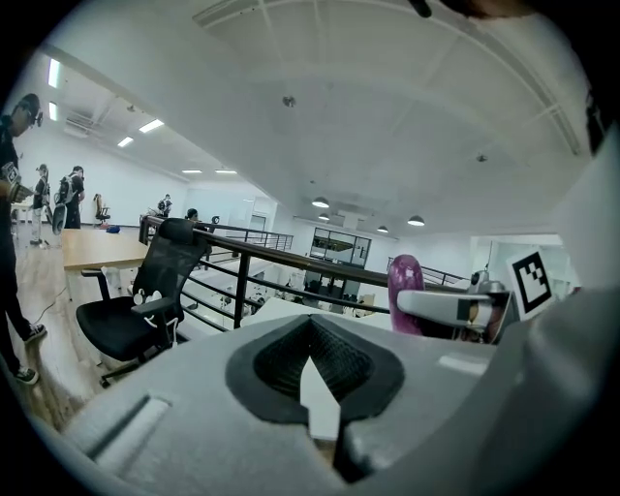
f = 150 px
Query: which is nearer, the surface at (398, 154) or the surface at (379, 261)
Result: the surface at (398, 154)
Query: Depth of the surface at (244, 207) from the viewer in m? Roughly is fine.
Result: roughly 5.4 m
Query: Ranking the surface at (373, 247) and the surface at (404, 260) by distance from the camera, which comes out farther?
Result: the surface at (373, 247)
